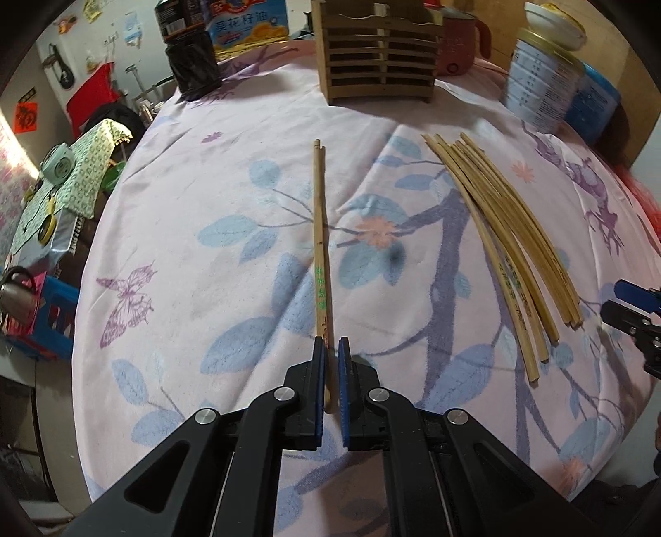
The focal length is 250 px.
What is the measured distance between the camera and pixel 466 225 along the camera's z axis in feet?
0.56

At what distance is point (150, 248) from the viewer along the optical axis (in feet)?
0.55

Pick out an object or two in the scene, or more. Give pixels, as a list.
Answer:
- slatted wooden holder [378,49]
- dark bottle [191,62]

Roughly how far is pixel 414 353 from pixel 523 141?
331mm

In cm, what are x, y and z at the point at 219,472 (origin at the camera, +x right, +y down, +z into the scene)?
(-3.1, 5.3, 5.0)

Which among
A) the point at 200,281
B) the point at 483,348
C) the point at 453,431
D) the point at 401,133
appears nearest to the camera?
the point at 453,431

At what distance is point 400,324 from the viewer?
14.0 centimetres

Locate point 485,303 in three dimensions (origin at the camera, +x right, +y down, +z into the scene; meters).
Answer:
(0.100, 0.014, 0.144)

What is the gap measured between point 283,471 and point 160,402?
0.09 metres

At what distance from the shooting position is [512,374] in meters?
0.12

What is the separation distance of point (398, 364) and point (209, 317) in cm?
11.5

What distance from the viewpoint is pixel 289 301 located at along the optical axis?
14.8 centimetres

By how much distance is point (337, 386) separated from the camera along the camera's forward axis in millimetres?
127

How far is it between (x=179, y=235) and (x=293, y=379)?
153mm

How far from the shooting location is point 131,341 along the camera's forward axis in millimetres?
135

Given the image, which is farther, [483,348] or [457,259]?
[457,259]

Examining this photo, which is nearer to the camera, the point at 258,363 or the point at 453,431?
the point at 453,431

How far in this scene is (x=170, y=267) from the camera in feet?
0.53
